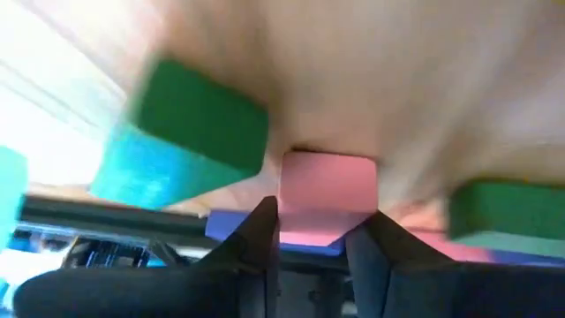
Looking from the bottom of the picture upward, is the blue block seen at (224,220) seen later than the green block seen at (187,145)?
Answer:
no
As a shutter curtain closes across the frame starting from the right, which is hidden last, the pink block seen at (328,181) or the blue block seen at (224,220)?
Answer:
the blue block
Suppose a depth sensor read the green block seen at (187,145) as exactly as far away as the pink block seen at (328,181), and the reading for the pink block seen at (328,181) was accurate. Was the reading for the green block seen at (187,145) too high or too low?
Answer:
too high
If someone said the blue block seen at (224,220) is nearer the camera than the pink block seen at (328,181), would they be wrong or right?
Answer:
wrong
With x increasing toward the image's left edge, which of the blue block seen at (224,220) or the pink block seen at (328,181) has the smaller x?
Answer:
the pink block
In a camera coordinate system whose z axis points into the scene, would the green block seen at (187,145) sit at a higher z than the blue block seen at (224,220)?
Answer:
no
